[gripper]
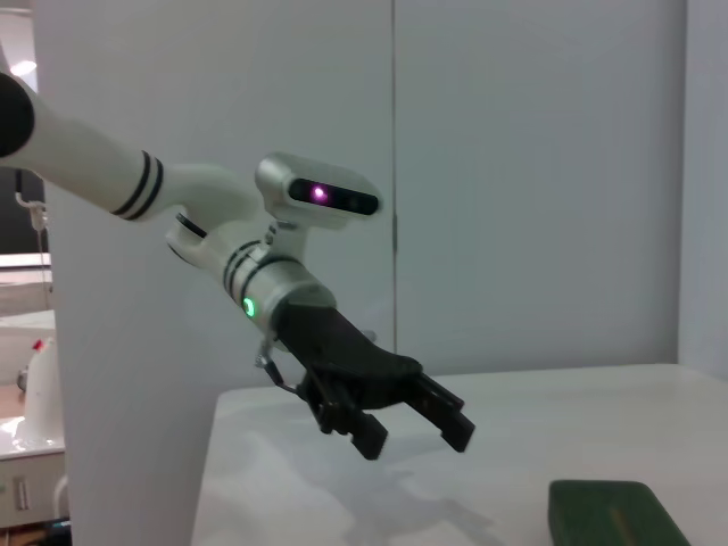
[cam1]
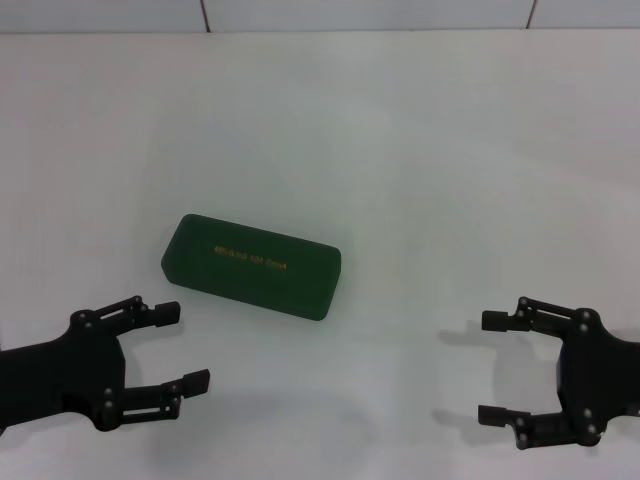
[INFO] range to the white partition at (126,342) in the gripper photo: 0.773 metres
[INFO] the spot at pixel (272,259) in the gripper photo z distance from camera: 0.553 metres
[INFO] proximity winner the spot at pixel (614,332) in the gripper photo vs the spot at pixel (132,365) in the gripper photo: the spot at pixel (132,365) in the gripper photo
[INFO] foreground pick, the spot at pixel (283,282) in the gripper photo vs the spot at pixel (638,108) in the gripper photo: the spot at pixel (283,282) in the gripper photo
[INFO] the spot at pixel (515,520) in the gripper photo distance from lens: 0.496 metres
